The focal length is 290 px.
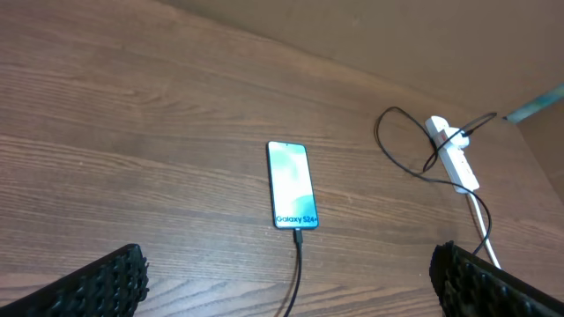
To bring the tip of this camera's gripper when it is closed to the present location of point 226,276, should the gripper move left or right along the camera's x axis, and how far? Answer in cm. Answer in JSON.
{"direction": "left", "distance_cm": 7.4}

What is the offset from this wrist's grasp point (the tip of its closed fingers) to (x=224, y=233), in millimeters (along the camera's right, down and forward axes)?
(-81, 72, 309)

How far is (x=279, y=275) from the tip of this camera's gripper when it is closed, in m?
0.34

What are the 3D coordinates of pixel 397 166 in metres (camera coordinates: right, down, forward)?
(0.251, 0.017, 0.623)

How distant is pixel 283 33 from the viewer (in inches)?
26.44

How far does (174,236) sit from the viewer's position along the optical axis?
0.38 m

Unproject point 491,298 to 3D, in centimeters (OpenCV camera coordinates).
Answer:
(4.8, 3.2, 6.5)

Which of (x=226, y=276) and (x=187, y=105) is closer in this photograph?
(x=226, y=276)

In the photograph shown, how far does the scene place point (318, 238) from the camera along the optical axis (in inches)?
18.08

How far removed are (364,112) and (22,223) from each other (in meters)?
0.63

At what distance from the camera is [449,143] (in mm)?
672

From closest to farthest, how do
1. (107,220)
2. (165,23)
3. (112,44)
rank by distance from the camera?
1. (107,220)
2. (112,44)
3. (165,23)

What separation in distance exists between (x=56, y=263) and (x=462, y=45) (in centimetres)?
89.8

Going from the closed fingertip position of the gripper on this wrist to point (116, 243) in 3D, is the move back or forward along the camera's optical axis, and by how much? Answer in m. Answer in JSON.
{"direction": "forward", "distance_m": 0.253}

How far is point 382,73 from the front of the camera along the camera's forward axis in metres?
0.78

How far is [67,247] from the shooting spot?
32.7 cm

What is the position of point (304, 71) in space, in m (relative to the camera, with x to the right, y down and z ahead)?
(0.051, -0.203, 0.665)

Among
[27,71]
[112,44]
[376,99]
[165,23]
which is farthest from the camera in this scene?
[376,99]

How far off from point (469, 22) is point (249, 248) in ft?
2.30

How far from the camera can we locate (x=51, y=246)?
12.68 inches

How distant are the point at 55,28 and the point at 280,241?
50.6 cm

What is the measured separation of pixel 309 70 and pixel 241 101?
0.715ft

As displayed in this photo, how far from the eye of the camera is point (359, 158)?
23.24 inches

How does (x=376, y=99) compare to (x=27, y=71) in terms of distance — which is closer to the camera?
(x=27, y=71)

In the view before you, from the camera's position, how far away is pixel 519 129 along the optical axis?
966 millimetres

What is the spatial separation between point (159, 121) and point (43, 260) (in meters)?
0.23

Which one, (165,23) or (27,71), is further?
(165,23)
